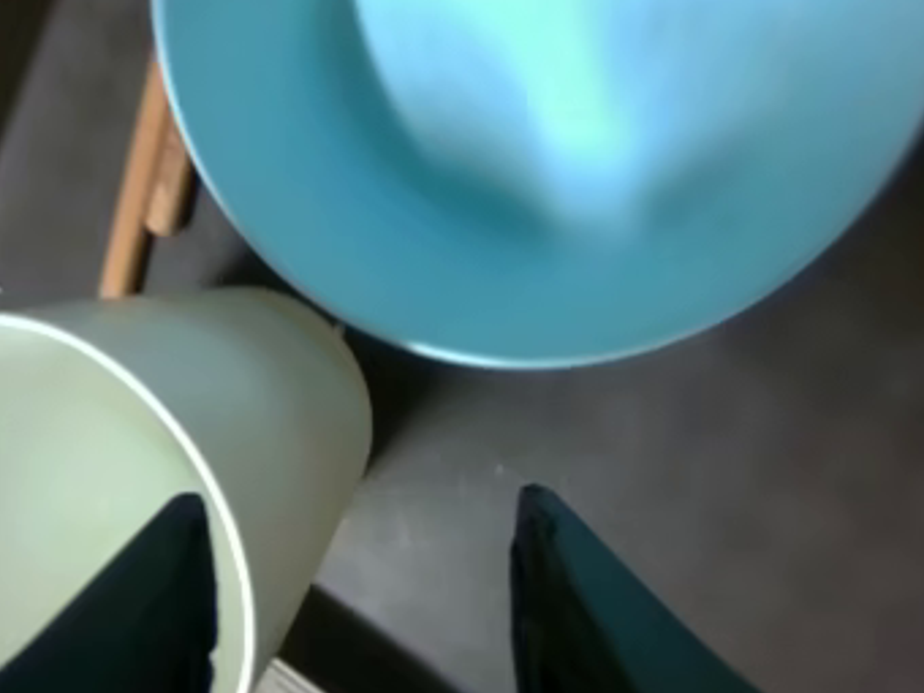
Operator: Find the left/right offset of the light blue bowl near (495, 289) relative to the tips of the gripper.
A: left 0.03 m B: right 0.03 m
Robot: B
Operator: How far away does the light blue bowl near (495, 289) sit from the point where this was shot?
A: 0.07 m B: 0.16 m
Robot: B
